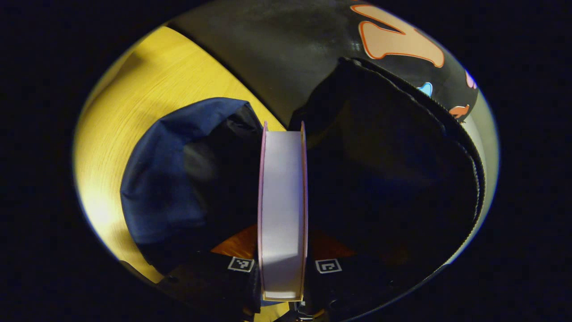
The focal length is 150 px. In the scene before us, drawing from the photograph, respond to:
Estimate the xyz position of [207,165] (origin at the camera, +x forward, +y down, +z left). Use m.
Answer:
(0.146, 0.001, 0.089)

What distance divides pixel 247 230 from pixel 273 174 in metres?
0.06

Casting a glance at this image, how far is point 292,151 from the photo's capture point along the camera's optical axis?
0.380 ft

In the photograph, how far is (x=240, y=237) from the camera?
3.85 inches

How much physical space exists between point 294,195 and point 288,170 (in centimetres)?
2.3

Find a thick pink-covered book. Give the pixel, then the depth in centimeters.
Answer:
(282, 197), 10.4 centimeters

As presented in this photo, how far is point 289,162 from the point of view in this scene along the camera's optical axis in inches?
4.44

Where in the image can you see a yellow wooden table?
(147, 85)

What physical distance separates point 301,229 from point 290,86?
386 millimetres

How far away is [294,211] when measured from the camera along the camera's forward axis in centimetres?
10.1

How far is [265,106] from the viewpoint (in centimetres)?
44.0

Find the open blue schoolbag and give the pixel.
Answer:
(161, 178)

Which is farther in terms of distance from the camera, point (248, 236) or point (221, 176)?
point (221, 176)

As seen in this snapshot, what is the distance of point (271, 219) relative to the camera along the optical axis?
0.323 ft

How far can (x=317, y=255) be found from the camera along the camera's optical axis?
0.07 metres

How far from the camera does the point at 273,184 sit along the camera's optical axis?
0.351ft

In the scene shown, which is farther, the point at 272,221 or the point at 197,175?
the point at 197,175

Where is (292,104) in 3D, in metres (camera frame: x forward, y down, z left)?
(0.420, -0.217, -0.022)

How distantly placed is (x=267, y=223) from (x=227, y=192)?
8.2 centimetres

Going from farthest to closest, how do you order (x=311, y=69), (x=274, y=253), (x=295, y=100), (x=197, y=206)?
(x=295, y=100) > (x=311, y=69) > (x=197, y=206) > (x=274, y=253)
